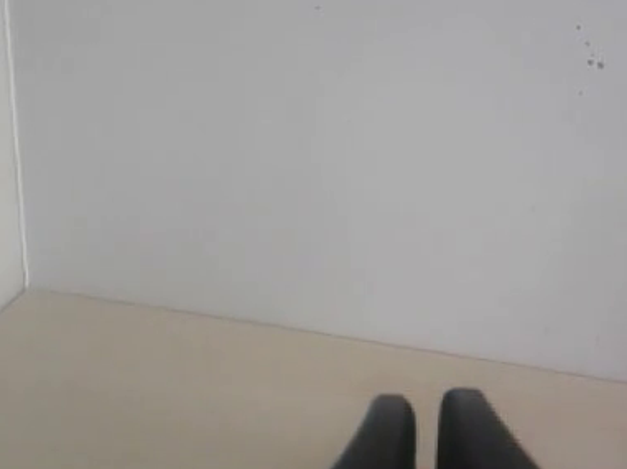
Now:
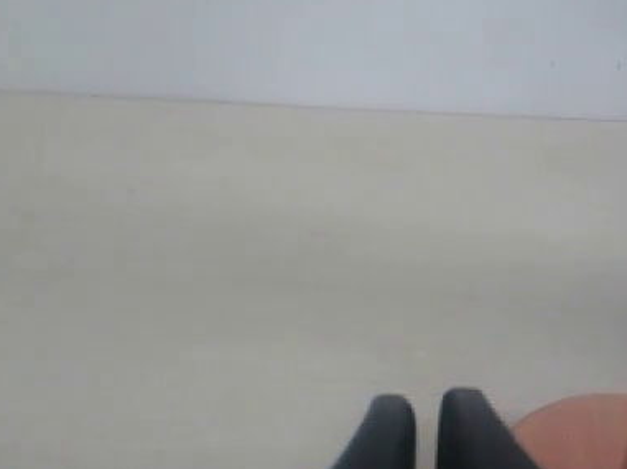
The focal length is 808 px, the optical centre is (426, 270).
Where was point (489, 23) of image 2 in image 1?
[500, 297]
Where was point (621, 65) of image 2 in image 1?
[599, 338]
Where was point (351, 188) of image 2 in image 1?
hidden
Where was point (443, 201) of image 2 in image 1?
hidden
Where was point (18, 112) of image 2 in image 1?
[124, 324]
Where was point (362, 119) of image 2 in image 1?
[393, 354]
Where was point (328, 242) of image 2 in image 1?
out of view
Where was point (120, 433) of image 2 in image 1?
out of view
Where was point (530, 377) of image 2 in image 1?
out of view
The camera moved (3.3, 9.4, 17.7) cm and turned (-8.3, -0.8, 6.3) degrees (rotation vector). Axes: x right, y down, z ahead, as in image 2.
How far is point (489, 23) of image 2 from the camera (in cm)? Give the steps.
Same point in image 1: (500, 297)
Lens distortion: small
With the camera's turn undone = (500, 297) rotated by (8.3, 0.8, -6.3) degrees = (508, 171)
Shift in y = 171 − 23 = 148 px
Pixels from centre = 171 − 270 = -99 px
Depth = (focal length × move down − pixels from centre × move ahead) / shift = (808 × 9.4 − (-99) × 17.7) / 148 = (7595.2 − (-1752.3)) / 148 = 9347.5 / 148 = 63.2 cm
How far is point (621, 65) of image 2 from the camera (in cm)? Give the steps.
Same point in image 1: (599, 338)
Lens distortion: small
With the camera's turn undone = (599, 338) rotated by (8.3, 0.8, -6.3) degrees = (611, 201)
Shift in y = 201 − 65 = 136 px
Pixels from centre = 201 − 270 = -69 px
Depth = (focal length × move down − pixels from centre × move ahead) / shift = (808 × 9.4 − (-69) × 17.7) / 136 = (7595.2 − (-1221.3)) / 136 = 8816.5 / 136 = 64.8 cm
